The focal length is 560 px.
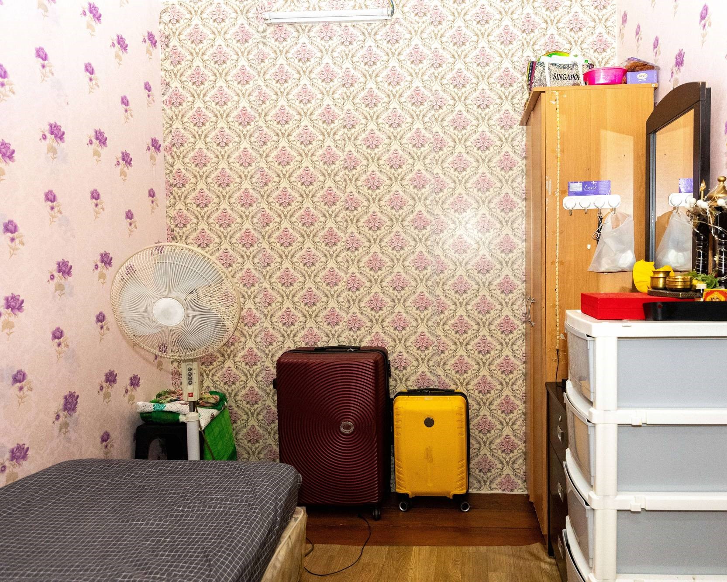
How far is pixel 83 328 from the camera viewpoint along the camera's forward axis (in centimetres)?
240

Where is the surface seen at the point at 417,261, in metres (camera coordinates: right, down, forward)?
(0.29, -0.16, 3.05)

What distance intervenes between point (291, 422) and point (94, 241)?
4.13ft

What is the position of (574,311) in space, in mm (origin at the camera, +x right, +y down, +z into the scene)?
(699, 69, 1842)

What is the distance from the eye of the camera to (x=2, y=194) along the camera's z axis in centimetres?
195

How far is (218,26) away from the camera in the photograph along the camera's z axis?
10.1ft

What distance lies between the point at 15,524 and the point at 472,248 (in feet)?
7.63

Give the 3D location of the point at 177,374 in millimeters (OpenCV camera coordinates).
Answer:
(-1085, 489, 3248)

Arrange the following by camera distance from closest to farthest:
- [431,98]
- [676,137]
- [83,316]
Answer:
1. [676,137]
2. [83,316]
3. [431,98]

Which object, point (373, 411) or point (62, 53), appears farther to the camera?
point (373, 411)

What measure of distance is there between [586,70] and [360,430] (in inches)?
78.3

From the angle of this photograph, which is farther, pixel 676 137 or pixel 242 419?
pixel 242 419

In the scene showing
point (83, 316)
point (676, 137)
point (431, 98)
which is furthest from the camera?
point (431, 98)

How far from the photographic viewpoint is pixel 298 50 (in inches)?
120

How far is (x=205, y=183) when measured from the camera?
10.3ft

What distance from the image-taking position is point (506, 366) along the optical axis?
3.04m

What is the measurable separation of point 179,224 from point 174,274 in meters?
1.31

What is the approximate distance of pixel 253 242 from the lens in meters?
3.13

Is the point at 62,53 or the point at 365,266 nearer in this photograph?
the point at 62,53

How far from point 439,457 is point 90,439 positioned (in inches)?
64.1

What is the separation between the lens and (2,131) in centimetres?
196

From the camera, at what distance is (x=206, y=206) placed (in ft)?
10.4

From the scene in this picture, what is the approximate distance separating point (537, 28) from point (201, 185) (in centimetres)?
200
